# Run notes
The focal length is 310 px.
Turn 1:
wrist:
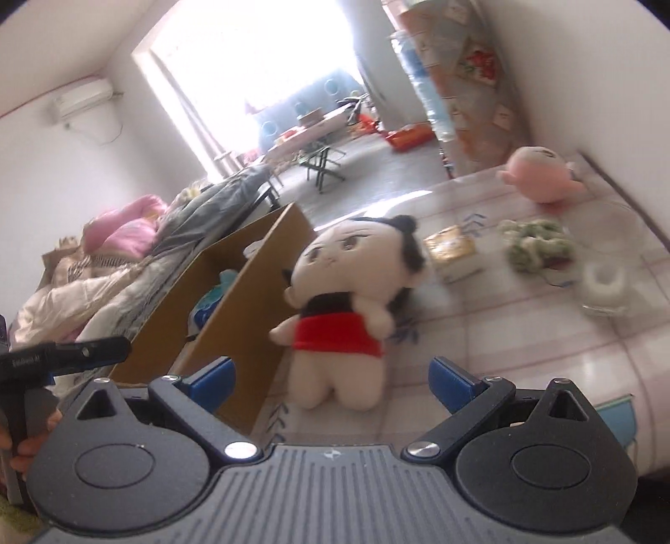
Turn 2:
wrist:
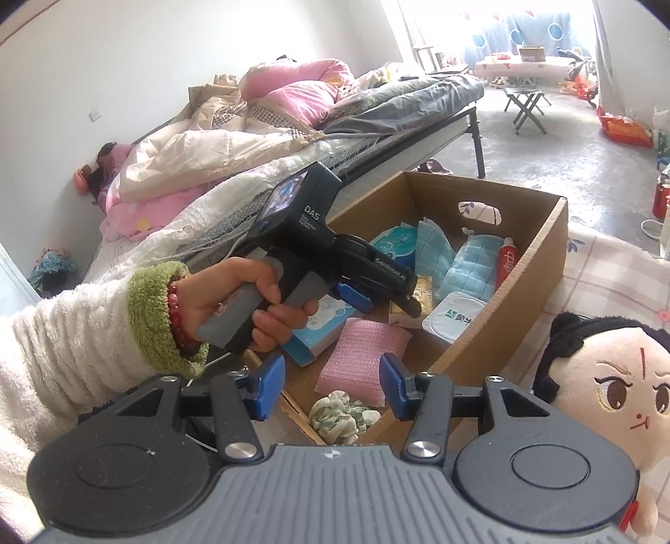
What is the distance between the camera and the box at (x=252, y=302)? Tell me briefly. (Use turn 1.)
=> Close to 1.2 ft.
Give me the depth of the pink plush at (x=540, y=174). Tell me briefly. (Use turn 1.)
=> 1.0 ft or so.
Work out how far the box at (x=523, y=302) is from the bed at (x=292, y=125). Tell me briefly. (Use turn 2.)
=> 2.9 ft or so.
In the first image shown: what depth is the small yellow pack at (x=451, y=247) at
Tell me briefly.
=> 1.1 ft or so.
